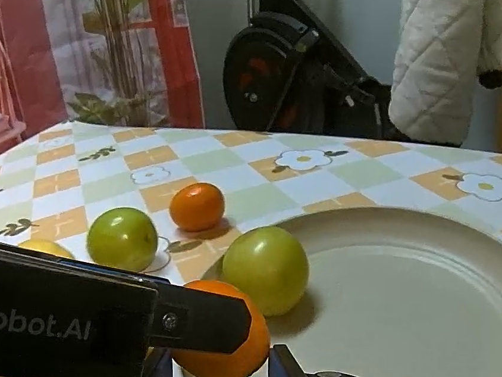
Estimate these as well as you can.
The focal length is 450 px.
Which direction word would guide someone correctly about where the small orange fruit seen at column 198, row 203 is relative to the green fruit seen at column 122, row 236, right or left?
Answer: right
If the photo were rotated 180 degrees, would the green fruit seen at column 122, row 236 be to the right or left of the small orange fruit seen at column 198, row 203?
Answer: right
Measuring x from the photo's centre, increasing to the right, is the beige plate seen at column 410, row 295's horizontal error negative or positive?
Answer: positive
